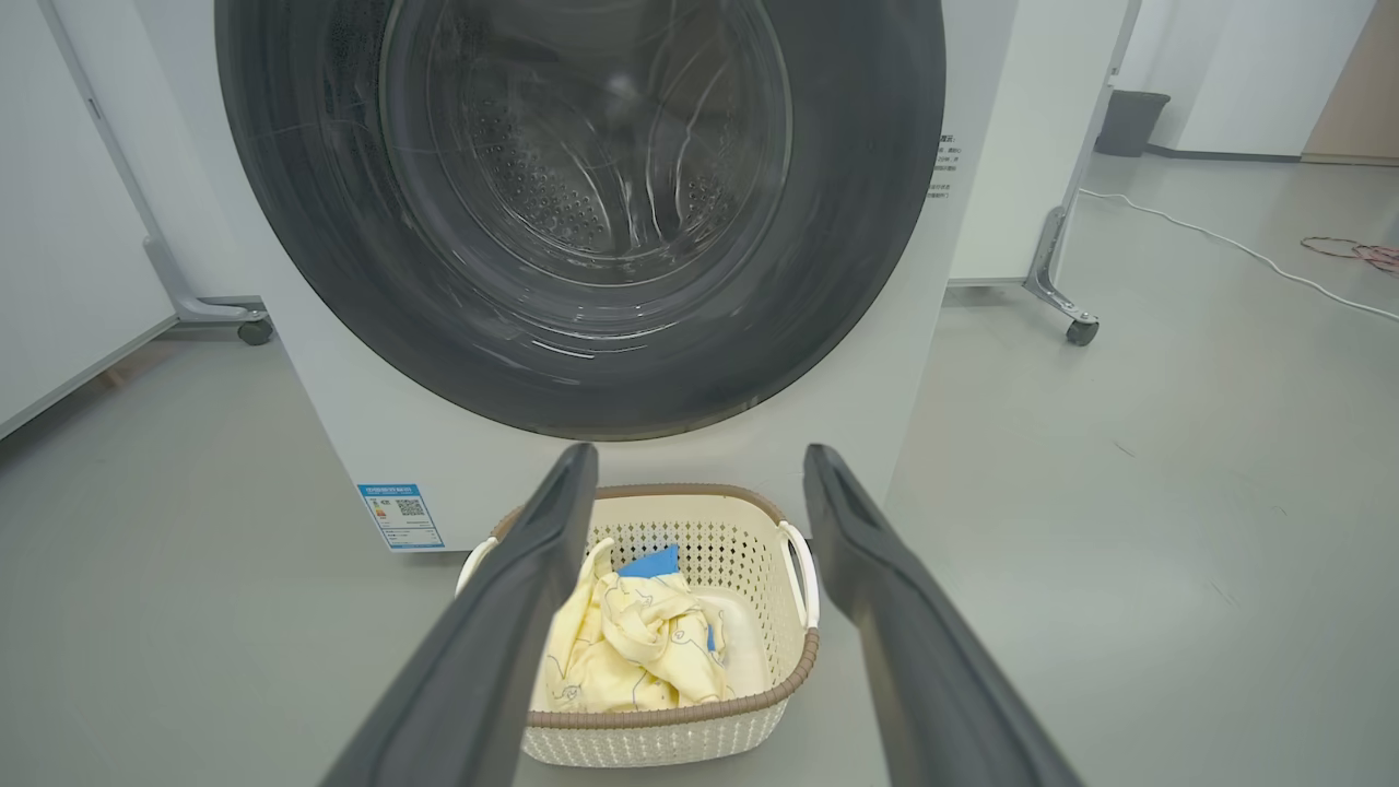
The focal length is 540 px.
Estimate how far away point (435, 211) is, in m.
0.418
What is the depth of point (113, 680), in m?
0.523
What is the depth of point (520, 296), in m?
0.462
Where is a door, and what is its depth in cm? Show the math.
Location: (863, 220)
Opposite edges: (269, 220), (916, 220)
Size in the image = 916 - 269 = 647 px
Real size ≈ 45.9 cm
Distance from the camera = focal length × real size / size in the image = 540 × 45.9 / 647 = 38.3 cm
